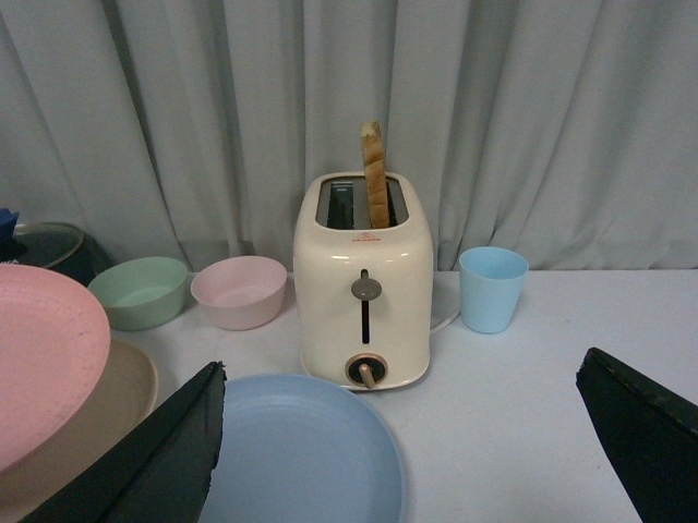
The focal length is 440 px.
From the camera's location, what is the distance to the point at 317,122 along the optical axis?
47.4cm

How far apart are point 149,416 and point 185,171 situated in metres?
0.502

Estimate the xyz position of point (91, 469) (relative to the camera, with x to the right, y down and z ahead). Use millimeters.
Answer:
(-40, 31, 66)

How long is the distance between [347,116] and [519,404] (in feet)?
1.152

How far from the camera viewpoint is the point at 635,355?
1.559 ft

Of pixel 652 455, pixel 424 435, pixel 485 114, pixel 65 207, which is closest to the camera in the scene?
pixel 652 455

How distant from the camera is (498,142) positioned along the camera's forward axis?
495 mm

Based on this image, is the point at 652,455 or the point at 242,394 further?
the point at 242,394

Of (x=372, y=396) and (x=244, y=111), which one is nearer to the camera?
(x=372, y=396)

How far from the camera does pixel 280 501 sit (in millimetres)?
332

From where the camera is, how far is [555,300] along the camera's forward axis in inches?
22.19

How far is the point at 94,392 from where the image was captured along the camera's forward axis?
0.316m

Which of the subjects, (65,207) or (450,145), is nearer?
(450,145)

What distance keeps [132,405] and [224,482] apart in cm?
12.4

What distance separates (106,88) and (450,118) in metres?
0.372

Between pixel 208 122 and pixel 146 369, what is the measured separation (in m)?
0.268

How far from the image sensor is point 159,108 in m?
0.489

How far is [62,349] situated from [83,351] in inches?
0.74

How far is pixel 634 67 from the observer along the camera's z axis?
1.527ft

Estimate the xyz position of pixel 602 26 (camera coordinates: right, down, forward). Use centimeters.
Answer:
(25.7, -24.5, 43.7)

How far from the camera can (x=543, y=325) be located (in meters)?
0.521

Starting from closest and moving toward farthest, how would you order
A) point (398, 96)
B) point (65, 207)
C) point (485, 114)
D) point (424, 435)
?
point (424, 435)
point (398, 96)
point (485, 114)
point (65, 207)

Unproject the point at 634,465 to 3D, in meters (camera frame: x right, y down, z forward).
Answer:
(0.054, 0.038, 0.082)
